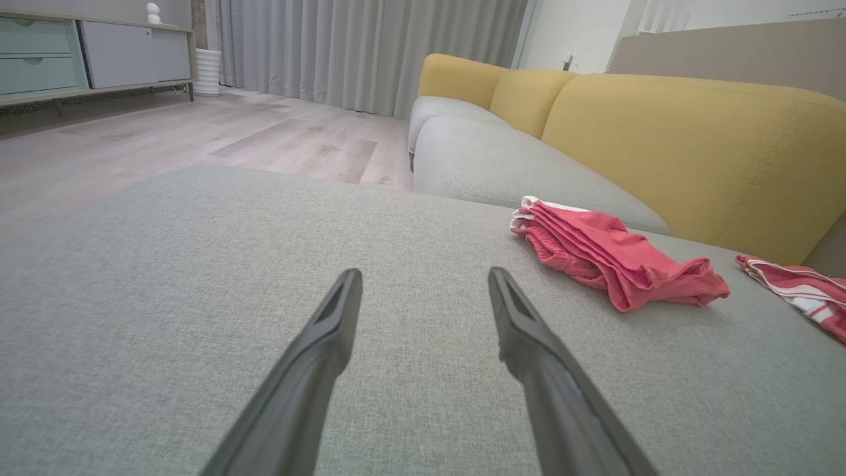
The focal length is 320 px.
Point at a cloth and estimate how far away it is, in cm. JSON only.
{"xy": [579, 238], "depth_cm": 30.1}
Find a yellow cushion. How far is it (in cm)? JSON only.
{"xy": [527, 90], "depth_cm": 195.7}
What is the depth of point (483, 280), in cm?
28.9
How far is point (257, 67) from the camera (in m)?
3.363
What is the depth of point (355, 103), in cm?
355.3
